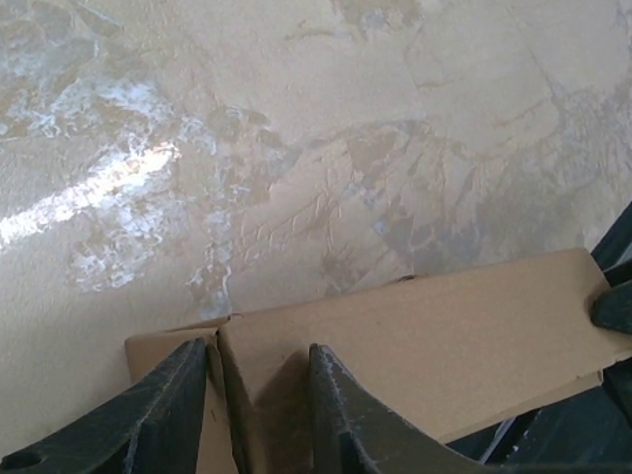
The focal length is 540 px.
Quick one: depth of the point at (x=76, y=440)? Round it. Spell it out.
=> eight centimetres
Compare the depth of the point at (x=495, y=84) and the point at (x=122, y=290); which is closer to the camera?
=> the point at (x=122, y=290)
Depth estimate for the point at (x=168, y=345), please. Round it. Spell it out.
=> eighteen centimetres
